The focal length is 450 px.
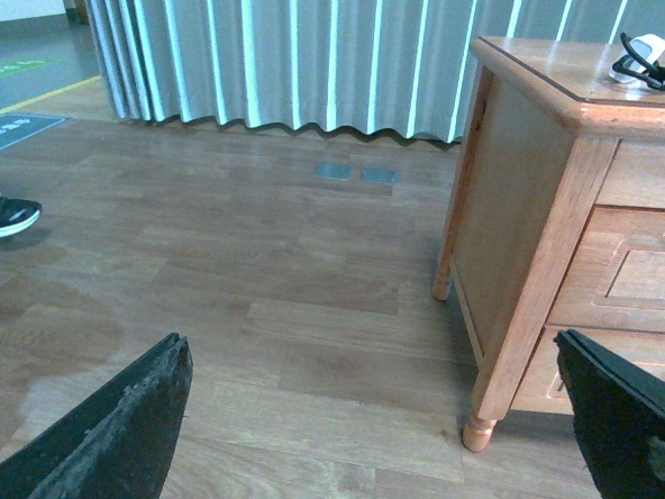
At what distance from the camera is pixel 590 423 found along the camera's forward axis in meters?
0.09

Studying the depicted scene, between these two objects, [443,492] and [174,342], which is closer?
[174,342]

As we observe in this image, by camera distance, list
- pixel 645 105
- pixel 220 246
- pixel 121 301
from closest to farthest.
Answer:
pixel 645 105 < pixel 121 301 < pixel 220 246

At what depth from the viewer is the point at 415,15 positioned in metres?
1.70

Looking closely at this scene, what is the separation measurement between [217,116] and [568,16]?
138.9 cm

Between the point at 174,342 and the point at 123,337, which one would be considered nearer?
the point at 174,342

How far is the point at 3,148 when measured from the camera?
1.72 meters

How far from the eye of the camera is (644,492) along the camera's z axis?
75mm

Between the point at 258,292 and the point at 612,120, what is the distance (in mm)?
767

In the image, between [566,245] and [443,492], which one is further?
[443,492]

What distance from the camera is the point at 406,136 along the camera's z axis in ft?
6.49

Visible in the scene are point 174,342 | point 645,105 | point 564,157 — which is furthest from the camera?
point 564,157

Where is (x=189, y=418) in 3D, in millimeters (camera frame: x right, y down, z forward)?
(-229, 270, 701)

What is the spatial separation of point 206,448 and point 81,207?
96.9 centimetres

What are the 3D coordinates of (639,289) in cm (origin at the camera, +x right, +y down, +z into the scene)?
(33.7, 4.4, 49.2)

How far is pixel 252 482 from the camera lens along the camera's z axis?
2.011ft

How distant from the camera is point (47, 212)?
1276 millimetres

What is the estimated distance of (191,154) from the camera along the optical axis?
5.762 feet

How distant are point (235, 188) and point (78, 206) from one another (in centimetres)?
47.6

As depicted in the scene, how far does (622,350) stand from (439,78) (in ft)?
5.06

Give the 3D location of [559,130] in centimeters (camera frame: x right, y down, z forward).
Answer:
(21.3, -11.1, 42.4)

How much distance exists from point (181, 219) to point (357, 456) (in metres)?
0.88

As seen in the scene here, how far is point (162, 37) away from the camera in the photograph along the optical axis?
70.06 inches
